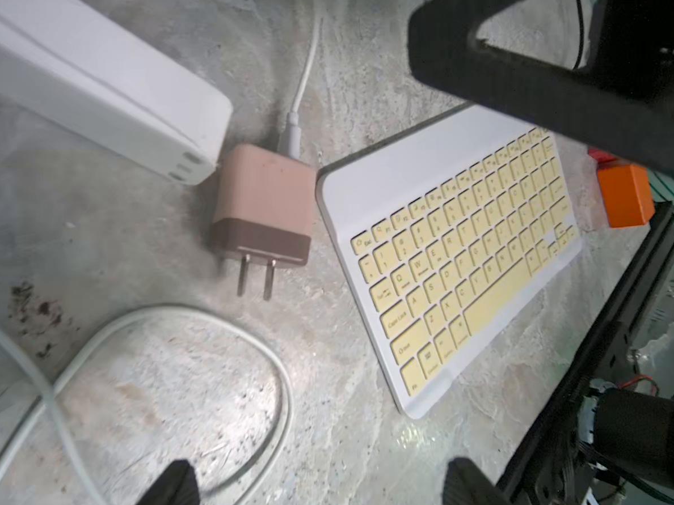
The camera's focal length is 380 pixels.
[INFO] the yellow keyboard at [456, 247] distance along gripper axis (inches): 6.7
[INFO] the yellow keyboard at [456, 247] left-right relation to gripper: right
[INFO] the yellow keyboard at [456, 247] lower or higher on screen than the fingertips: higher
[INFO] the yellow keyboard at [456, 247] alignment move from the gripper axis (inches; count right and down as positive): [3.7, 0.8]
